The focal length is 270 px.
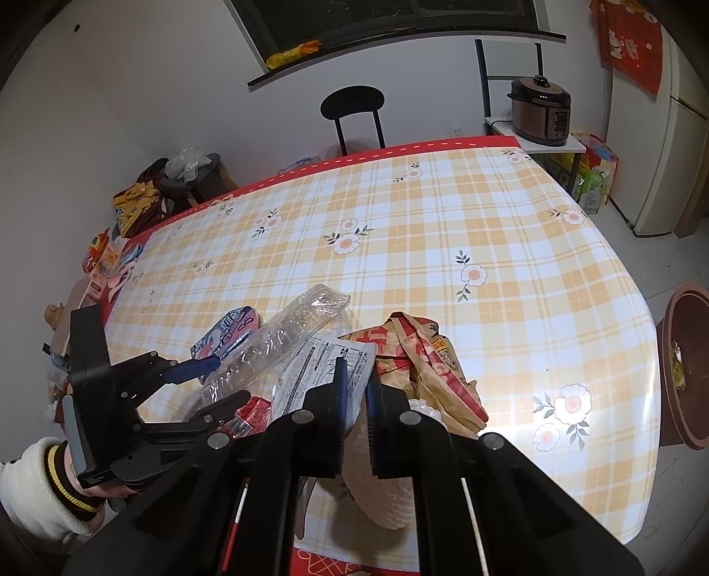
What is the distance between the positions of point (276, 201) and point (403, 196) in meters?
0.258

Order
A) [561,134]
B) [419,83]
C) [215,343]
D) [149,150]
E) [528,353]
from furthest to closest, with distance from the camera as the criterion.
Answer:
[149,150]
[419,83]
[561,134]
[215,343]
[528,353]

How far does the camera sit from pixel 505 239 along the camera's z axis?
0.293 m

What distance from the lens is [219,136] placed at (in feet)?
3.630

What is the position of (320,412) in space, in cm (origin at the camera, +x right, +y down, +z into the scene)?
(-1.1, 4.0, 8.6)

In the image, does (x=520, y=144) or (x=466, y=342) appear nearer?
(x=466, y=342)

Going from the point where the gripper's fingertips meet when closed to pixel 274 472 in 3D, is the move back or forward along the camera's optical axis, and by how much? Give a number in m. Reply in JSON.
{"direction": "back", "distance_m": 0.073}

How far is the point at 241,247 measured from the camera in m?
0.460

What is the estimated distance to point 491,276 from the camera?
27.6cm

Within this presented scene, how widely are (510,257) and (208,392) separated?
1.163ft

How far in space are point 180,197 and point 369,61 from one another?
107.0 centimetres

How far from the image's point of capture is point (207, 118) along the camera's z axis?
3.314 ft

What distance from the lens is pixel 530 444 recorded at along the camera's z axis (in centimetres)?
17.4

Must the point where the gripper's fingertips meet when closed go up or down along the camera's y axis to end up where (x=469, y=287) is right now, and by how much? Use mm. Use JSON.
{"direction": "up", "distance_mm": 44}

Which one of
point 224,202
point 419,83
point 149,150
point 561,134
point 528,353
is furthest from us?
point 149,150

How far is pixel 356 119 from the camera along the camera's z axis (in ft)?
3.638

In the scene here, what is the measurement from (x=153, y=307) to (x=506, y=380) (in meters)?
0.628

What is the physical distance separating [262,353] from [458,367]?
0.169m

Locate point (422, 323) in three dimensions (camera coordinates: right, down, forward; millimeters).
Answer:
(57, 23, 217)

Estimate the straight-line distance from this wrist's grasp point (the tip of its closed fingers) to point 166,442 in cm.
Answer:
15.7

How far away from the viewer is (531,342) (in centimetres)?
22.3

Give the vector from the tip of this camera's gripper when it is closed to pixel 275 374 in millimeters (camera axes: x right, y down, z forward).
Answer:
(-73, 37, 111)

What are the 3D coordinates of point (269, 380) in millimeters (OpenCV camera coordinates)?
(-78, 80, 238)

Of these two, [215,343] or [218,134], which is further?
[218,134]

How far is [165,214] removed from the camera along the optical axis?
933 millimetres

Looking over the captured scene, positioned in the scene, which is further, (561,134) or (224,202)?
(561,134)
